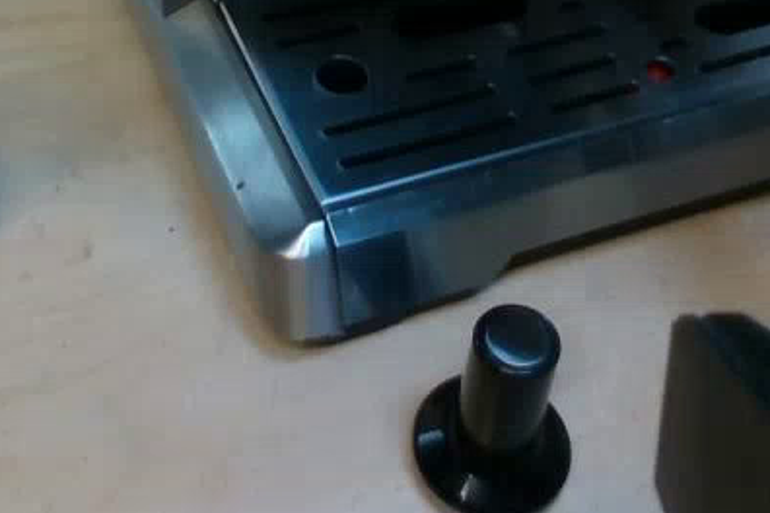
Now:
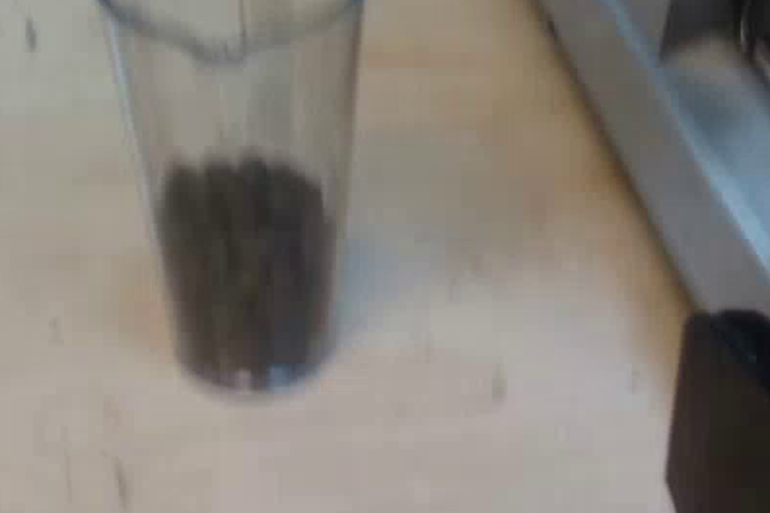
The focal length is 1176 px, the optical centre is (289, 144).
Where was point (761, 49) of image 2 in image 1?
[223, 2]
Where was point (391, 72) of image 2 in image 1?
[11, 35]
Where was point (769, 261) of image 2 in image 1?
[219, 149]
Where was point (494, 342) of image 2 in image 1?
[86, 220]
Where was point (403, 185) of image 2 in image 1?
[23, 120]
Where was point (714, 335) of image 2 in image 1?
on the gripper
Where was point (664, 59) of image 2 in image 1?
[170, 20]
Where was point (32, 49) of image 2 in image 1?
out of view
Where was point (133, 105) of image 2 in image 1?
out of view
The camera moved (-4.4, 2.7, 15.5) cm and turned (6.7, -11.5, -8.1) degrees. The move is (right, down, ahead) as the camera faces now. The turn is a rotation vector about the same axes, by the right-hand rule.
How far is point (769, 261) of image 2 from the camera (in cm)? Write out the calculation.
Same point in image 1: (219, 149)
Lens distortion: small
With the camera's turn undone = (219, 149) rotated by (-6.7, 11.5, 8.1) degrees = (446, 295)
Shift in x = 446 - 769 = -323 px
Pixels from centre = 446 - 289 = 157 px
Depth = (focal length * move right - pixels from centre * move ahead) / shift = (1176 * (-4.4) - 157 * 15.5) / (-323) = (-5174.4 - 2433.5) / (-323) = -7607.9 / (-323) = 23.6 cm
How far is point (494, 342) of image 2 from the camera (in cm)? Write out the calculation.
Same point in image 1: (86, 220)
Lens distortion: small
With the camera's turn undone = (86, 220) rotated by (-6.7, 11.5, 8.1) degrees = (304, 345)
Shift in x = 304 - 494 = -190 px
Pixels from centre = 304 - 289 = 15 px
Depth = (focal length * move right - pixels from centre * move ahead) / shift = (1176 * (-4.4) - 15 * 15.5) / (-190) = (-5174.4 - 232.5) / (-190) = -5406.9 / (-190) = 28.5 cm
